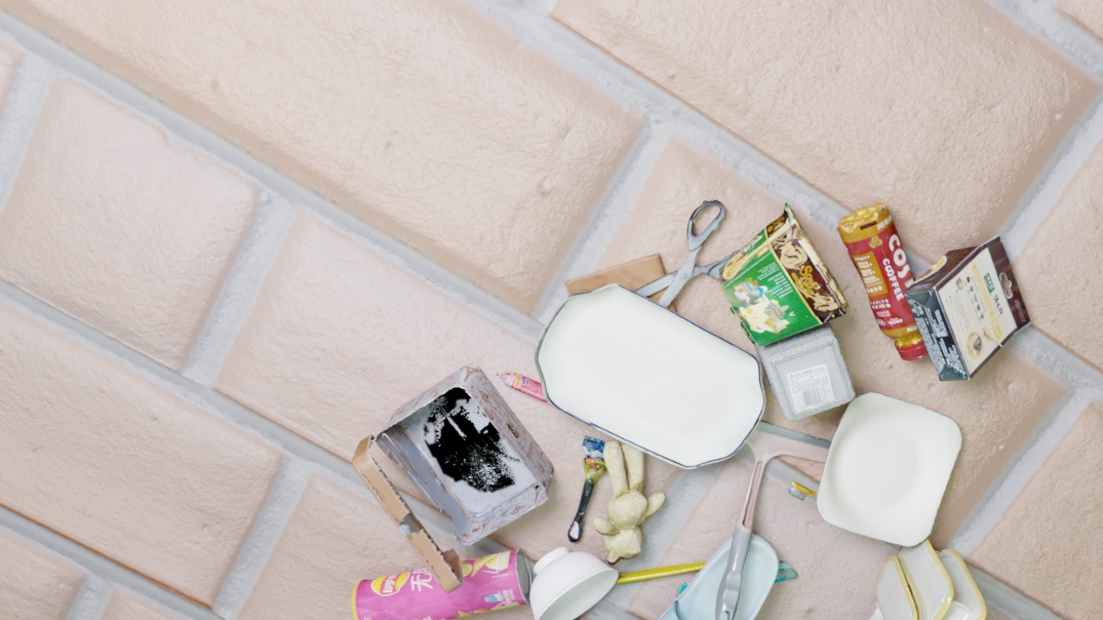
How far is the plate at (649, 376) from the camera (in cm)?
105.2
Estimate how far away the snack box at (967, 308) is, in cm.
102.7
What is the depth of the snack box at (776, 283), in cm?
100.6
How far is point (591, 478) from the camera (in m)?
1.131
